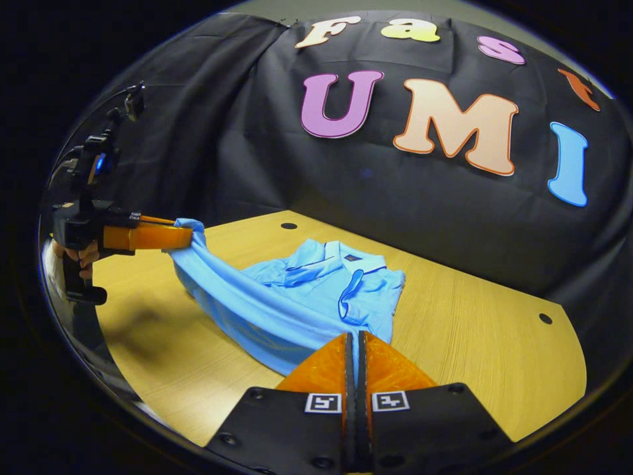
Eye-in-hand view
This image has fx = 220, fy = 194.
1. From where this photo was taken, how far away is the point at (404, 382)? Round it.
7 cm
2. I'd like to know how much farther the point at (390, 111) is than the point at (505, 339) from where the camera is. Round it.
26 cm
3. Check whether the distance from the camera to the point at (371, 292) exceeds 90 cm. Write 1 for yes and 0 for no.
0
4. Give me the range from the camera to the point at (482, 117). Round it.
36 cm
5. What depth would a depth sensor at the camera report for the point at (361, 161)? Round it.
62 cm
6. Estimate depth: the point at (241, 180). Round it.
87 cm
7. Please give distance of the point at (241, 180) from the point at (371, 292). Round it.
77 cm
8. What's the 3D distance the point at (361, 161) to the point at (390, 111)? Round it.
21 cm
